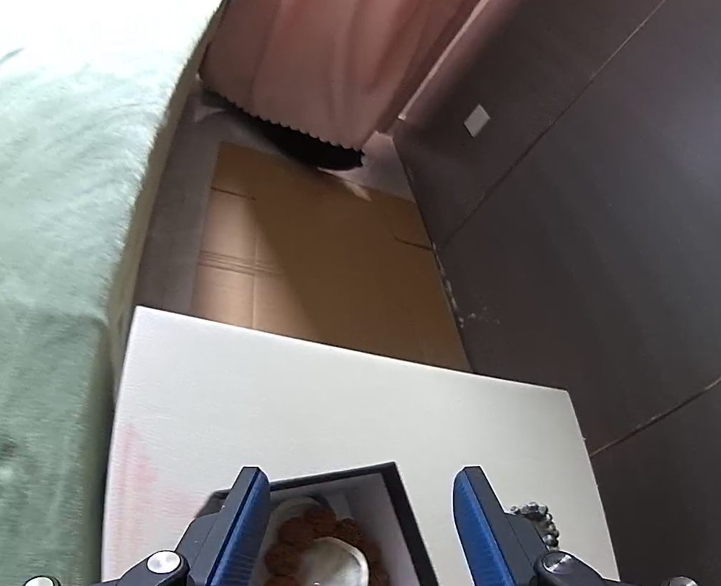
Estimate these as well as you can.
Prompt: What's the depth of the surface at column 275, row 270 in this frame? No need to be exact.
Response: 39 inches.

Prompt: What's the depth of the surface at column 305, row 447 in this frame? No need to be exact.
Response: 11 inches.

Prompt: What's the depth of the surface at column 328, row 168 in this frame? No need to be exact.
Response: 54 inches.

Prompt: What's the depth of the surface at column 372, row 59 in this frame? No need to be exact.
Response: 46 inches.

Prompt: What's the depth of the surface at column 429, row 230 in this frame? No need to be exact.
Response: 56 inches.

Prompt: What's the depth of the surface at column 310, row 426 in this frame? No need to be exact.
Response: 11 inches.

